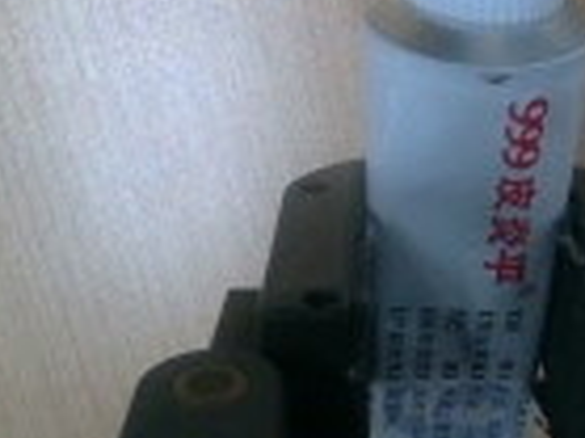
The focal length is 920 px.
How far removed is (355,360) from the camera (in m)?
0.08

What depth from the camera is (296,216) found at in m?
0.09

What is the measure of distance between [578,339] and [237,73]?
6.9 cm

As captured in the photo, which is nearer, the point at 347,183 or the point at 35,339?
the point at 347,183

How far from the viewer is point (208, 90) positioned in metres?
0.14

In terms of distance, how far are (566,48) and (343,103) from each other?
57 millimetres

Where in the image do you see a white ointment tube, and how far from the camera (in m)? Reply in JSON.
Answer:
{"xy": [473, 221], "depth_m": 0.087}

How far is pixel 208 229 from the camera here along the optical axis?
0.14 metres

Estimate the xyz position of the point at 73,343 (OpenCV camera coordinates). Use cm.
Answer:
(-3.5, 2.0, 15.4)

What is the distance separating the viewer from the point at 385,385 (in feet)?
0.31

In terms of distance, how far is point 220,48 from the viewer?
0.13 meters

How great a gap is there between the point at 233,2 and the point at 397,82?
0.05 meters

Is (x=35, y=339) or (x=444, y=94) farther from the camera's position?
(x=35, y=339)

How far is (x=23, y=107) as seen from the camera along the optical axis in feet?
0.46

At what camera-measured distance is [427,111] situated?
0.08 metres

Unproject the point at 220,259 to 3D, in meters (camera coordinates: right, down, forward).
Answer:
(-0.011, 0.006, 0.146)

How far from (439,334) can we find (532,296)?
0.01m
